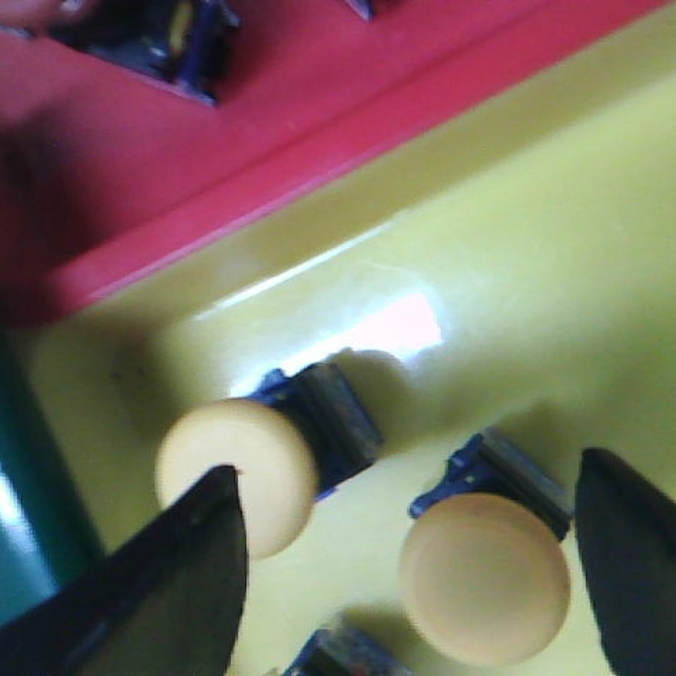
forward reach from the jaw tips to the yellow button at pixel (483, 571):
2.1 centimeters.
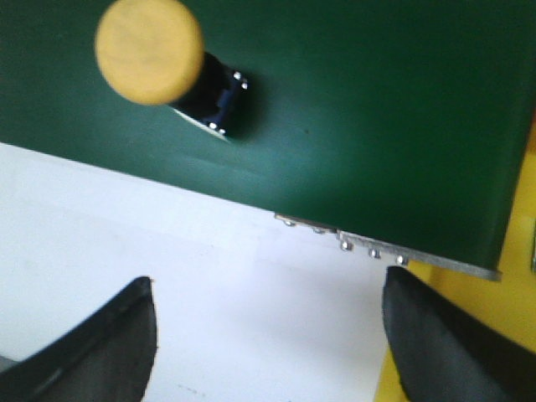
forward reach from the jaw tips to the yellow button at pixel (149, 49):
4.7 centimeters.
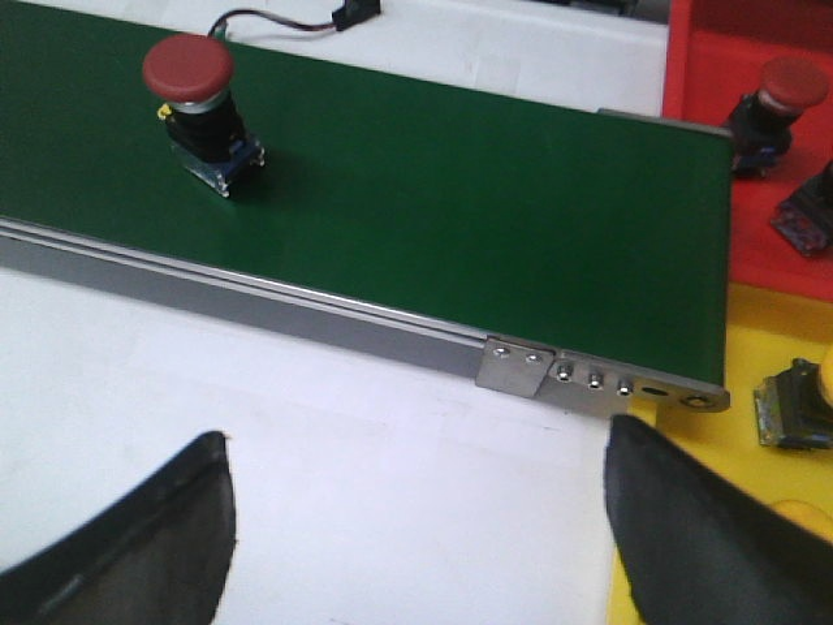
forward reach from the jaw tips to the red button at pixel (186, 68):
19.8 centimeters.
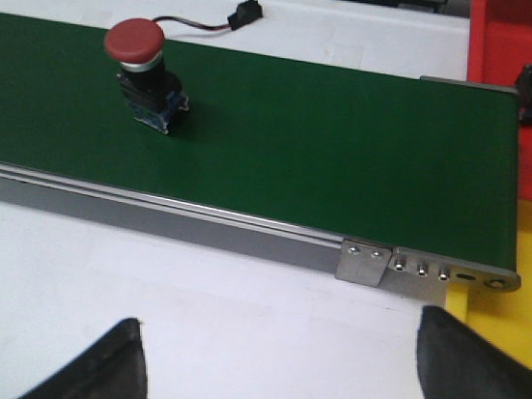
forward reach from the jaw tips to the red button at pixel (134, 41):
21.9 centimeters.
